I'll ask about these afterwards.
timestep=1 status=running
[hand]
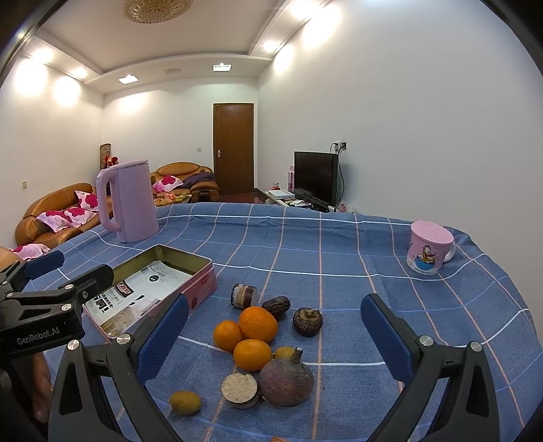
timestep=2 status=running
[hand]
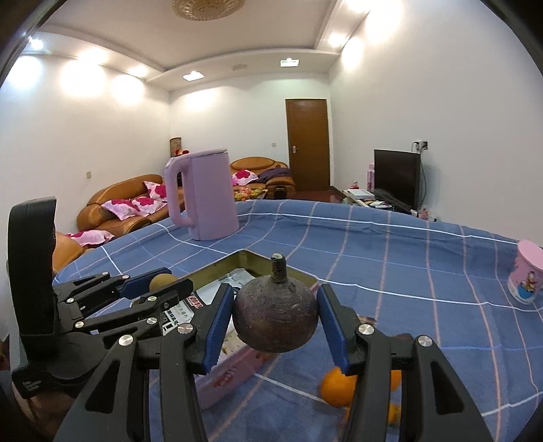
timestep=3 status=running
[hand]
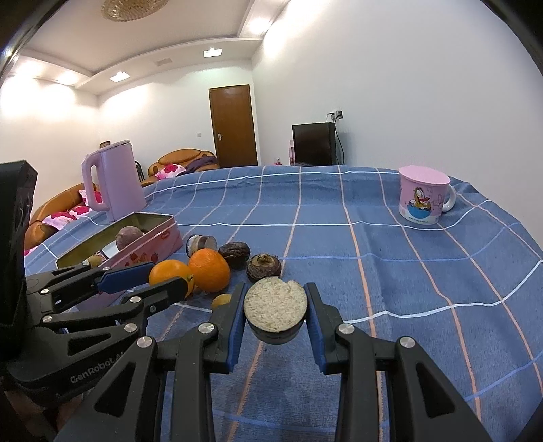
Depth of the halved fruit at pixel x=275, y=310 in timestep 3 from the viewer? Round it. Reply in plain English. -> Around 10 cm.
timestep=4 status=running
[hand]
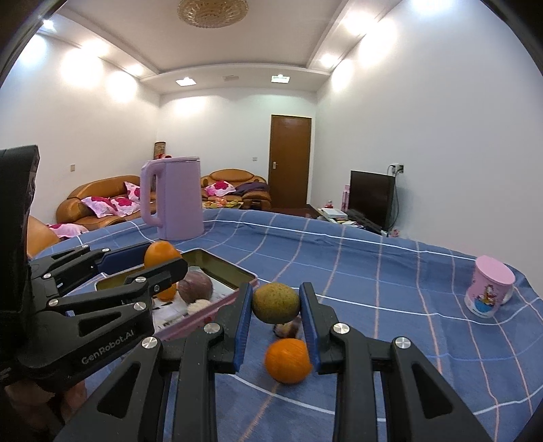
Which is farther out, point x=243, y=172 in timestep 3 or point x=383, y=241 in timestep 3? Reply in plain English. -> I'd go with point x=243, y=172 in timestep 3.
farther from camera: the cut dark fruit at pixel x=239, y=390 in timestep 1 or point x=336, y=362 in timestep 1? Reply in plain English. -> Point x=336, y=362 in timestep 1 is the farther one.
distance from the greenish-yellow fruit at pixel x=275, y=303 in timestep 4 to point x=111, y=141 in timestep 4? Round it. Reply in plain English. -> It comes to 379 cm.
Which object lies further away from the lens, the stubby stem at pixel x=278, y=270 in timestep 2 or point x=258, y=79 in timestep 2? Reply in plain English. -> Point x=258, y=79 in timestep 2.
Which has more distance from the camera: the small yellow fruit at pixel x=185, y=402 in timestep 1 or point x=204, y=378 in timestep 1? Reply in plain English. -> Point x=204, y=378 in timestep 1.
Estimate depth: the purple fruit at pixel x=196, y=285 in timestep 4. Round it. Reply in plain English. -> 25 cm.
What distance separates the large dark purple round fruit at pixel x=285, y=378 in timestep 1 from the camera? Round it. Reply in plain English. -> Roughly 14 cm from the viewpoint.
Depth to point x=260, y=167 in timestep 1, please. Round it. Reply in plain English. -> About 419 cm from the camera.
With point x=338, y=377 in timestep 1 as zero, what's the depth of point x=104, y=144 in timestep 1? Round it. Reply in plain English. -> 283 cm more distance.
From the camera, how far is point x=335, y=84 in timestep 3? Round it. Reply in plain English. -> Point x=335, y=84 in timestep 3 sits about 136 cm away.
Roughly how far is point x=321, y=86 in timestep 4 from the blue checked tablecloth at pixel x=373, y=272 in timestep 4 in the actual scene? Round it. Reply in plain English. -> 439 cm or so.
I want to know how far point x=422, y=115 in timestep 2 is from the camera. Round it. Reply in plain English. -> Estimated at 113 cm.
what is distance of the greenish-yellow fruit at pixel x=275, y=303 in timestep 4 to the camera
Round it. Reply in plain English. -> Looks like 10 cm.
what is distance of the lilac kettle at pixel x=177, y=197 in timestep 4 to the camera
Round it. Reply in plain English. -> I'd say 48 cm.
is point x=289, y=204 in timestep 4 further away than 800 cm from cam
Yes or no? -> no
